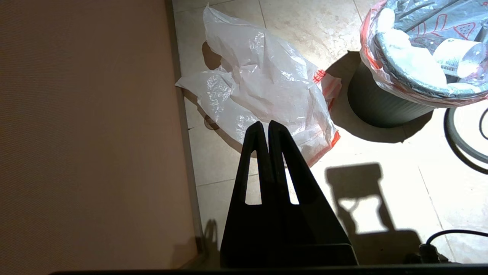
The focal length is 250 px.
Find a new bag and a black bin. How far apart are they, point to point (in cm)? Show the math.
New bag: at (263, 83), depth: about 59.2 cm
Black bin: at (381, 106), depth: about 57.6 cm
Offset across the image: about 27.9 cm
Depth offset = 59.2 - 57.6 = 1.6 cm
Total distance = sqrt(offset across the image^2 + depth offset^2) = sqrt(27.9^2 + 1.6^2) = 27.9 cm
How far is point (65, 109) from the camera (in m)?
0.258
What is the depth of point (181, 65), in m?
0.843
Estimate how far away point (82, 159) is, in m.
0.268
